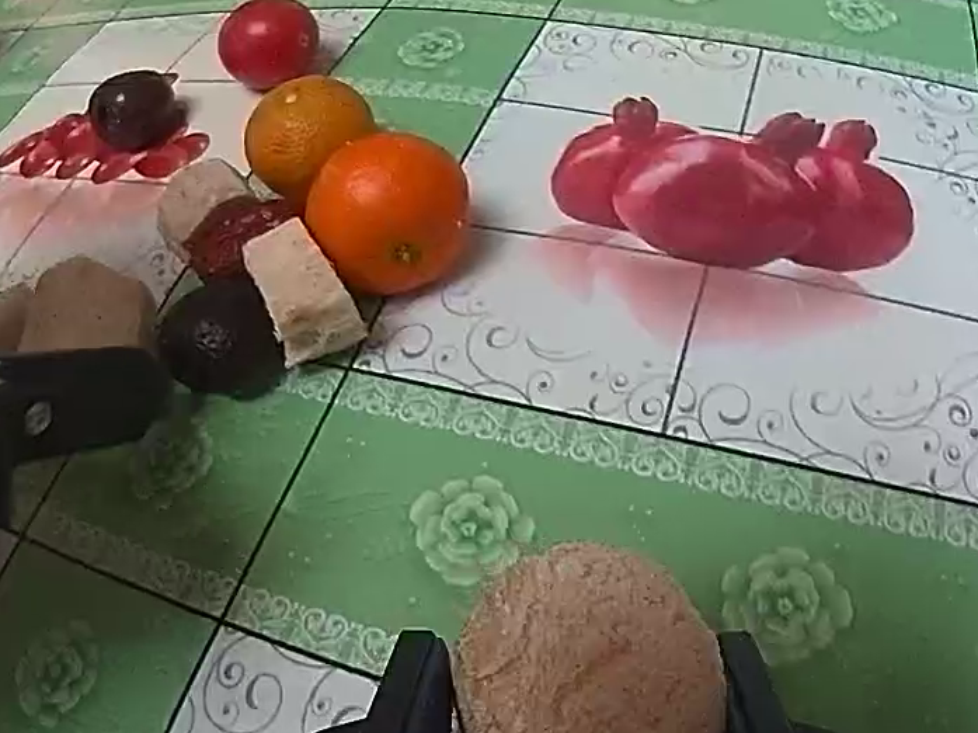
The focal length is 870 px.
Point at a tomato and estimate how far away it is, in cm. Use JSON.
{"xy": [264, 42], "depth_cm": 22.1}
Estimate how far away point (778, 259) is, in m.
0.186
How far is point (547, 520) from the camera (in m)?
0.155
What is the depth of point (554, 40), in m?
0.242
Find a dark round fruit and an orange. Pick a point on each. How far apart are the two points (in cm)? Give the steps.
Dark round fruit: at (132, 113), depth ~ 22.0 cm
Orange: at (389, 201), depth ~ 16.5 cm
Difference across the image ~ 10.5 cm
Depth difference = 22.0 - 16.5 = 5.5 cm
Distance = sqrt(difference across the image**2 + depth difference**2) = sqrt(10.5**2 + 5.5**2) = 11.9 cm
